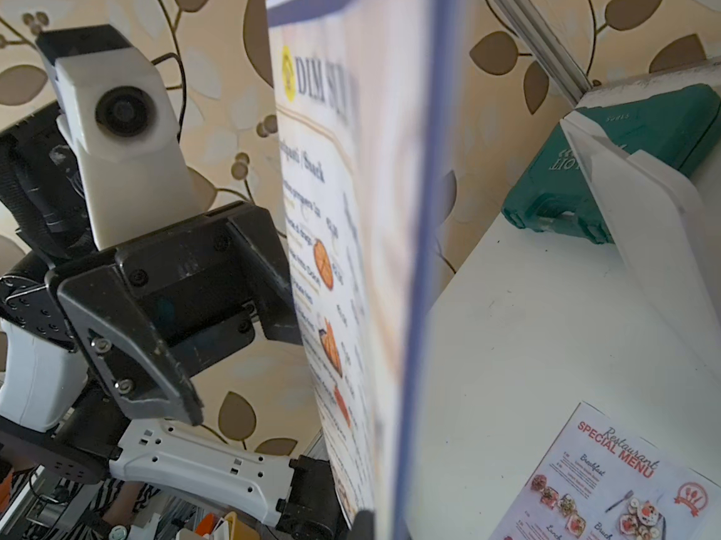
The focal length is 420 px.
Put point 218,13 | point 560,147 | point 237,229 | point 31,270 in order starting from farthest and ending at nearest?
point 218,13, point 560,147, point 31,270, point 237,229

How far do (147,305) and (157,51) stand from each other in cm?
60.0

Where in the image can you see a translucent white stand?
[676, 277]

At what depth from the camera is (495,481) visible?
45.5 centimetres

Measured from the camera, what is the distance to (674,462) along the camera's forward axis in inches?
12.94

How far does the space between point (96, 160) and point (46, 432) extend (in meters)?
0.41

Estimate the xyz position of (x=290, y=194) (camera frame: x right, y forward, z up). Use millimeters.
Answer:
(-26, 164, 27)

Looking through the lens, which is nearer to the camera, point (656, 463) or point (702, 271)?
point (702, 271)

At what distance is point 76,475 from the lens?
0.47 metres

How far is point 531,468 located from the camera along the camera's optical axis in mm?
429

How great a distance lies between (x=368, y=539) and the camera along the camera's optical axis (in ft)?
0.26

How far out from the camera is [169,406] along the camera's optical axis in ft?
0.56

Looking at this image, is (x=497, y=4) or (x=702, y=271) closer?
(x=702, y=271)

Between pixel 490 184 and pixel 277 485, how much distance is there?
2.085 feet

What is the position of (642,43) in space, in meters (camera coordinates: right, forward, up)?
(0.442, 0.659, 0.329)

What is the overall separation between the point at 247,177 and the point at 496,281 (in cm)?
44.7

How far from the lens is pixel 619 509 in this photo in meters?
0.34

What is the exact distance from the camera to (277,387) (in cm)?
82.9
